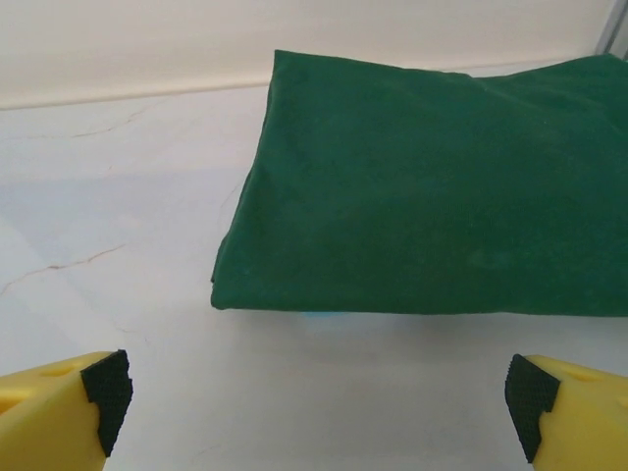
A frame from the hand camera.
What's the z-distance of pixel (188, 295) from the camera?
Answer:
approx. 0.219 m
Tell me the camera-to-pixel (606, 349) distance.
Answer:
approx. 0.175 m
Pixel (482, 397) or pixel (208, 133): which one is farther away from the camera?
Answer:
pixel (208, 133)
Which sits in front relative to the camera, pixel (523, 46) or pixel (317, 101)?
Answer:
pixel (317, 101)
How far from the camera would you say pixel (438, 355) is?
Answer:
approx. 0.181 m
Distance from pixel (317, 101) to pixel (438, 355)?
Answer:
approx. 0.180 m
